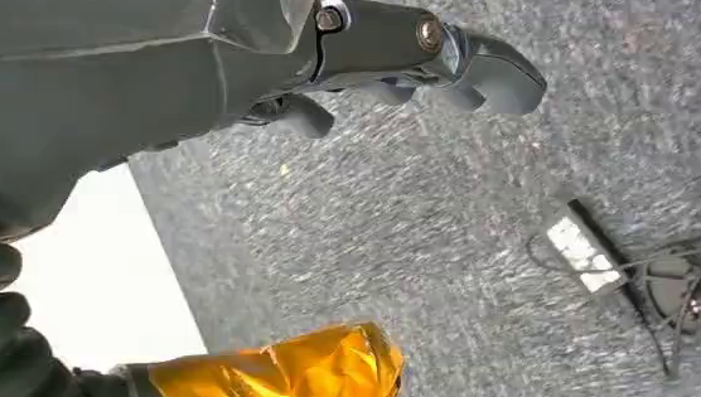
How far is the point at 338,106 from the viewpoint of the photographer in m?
0.82

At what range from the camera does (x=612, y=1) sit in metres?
0.52

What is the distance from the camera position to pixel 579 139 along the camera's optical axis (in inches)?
22.30

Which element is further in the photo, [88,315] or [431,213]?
[88,315]

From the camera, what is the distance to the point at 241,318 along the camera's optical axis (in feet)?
3.58

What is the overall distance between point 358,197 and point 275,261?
0.25 m

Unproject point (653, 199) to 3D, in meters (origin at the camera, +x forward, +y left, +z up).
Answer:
(0.522, -0.308, -0.001)

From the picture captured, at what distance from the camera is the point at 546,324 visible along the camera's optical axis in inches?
24.81

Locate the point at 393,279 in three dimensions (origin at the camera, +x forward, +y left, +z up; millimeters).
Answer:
(791, -65, -120)

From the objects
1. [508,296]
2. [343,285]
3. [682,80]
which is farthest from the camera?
[343,285]

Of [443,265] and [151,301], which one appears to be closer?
[443,265]

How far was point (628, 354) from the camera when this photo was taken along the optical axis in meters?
0.57

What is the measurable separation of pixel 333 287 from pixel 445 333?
0.22 metres

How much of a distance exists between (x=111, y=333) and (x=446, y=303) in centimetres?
71.5

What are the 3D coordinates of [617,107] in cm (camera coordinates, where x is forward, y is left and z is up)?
(53.4, -27.2, 9.3)

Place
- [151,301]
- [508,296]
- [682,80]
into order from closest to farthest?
[682,80] < [508,296] < [151,301]

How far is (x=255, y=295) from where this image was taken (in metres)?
1.04

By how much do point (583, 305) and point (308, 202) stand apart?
465 millimetres

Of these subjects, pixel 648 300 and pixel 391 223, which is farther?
pixel 391 223

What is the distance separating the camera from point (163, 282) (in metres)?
1.22

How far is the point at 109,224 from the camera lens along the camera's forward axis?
46.99 inches

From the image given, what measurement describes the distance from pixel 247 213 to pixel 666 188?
0.71m

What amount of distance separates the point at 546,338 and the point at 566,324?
0.116 ft
